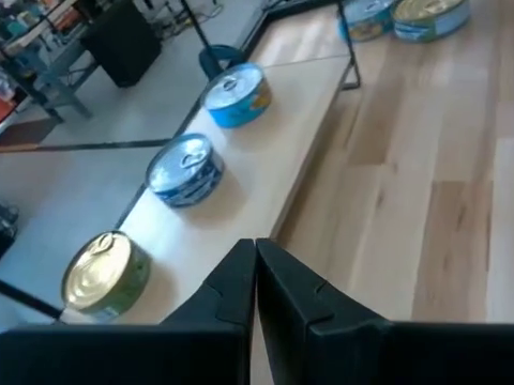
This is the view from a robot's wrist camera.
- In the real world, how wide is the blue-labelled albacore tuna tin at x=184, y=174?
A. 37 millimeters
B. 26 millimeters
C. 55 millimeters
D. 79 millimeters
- D.
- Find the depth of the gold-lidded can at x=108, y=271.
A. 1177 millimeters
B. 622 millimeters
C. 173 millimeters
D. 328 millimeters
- D.
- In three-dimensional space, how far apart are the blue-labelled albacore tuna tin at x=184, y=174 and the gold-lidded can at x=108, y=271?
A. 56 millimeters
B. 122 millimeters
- B.
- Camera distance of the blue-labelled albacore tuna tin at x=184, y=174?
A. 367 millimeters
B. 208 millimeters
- A.
